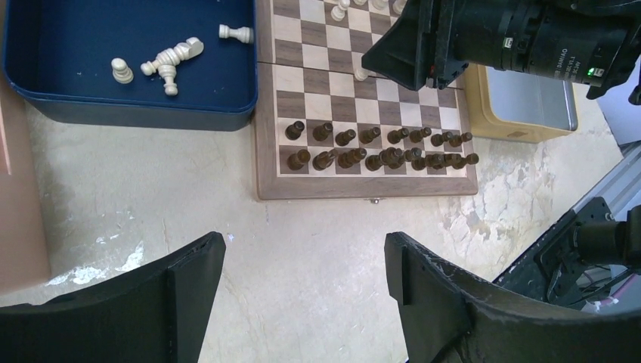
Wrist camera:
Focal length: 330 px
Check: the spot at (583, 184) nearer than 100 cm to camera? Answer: Yes
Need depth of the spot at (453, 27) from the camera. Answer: 25.0 cm
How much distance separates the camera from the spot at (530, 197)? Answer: 49.9 cm
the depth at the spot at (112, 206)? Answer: 29.1 cm
